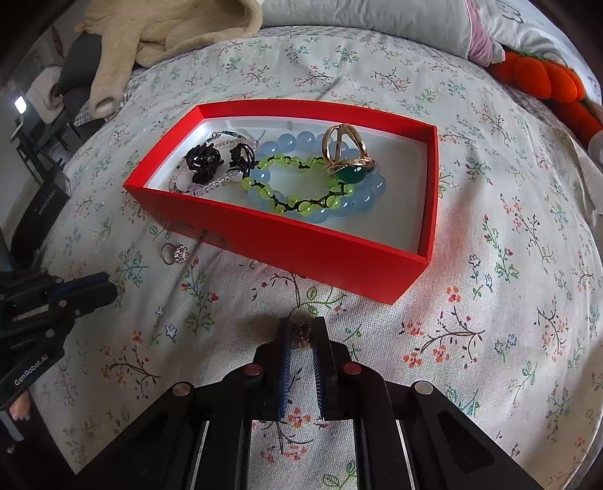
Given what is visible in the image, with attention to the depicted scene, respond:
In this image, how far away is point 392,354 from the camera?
0.350ft

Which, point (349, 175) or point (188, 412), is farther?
point (349, 175)

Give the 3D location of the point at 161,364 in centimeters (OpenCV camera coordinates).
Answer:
(-9.2, 7.5, 11.7)

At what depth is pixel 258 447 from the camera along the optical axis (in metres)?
0.09

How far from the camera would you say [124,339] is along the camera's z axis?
0.403 feet

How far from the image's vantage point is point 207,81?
34.1 centimetres

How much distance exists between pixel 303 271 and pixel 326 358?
52 mm

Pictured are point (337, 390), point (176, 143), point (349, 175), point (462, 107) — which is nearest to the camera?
point (337, 390)

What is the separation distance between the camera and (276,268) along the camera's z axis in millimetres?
135

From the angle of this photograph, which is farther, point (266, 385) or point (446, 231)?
point (446, 231)

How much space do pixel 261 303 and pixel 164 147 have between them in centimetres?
13.3

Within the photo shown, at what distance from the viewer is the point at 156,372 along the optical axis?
11.3 cm

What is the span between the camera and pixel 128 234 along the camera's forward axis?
0.17 m

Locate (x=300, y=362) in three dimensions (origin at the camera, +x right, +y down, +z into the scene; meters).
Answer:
(0.000, 0.060, 0.109)

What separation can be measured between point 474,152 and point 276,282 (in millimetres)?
223

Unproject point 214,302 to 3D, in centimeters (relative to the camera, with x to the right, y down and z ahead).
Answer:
(-5.2, 3.3, 12.9)

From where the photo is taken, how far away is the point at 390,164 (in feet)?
0.37

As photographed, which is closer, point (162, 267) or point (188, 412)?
point (188, 412)

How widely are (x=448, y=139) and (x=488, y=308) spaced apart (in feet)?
0.54

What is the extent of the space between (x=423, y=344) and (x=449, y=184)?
0.417 ft

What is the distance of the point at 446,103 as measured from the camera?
9.27 inches

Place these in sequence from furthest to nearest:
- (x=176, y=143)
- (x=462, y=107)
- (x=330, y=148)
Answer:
(x=462, y=107) > (x=176, y=143) > (x=330, y=148)

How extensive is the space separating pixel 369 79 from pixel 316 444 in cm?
39.8
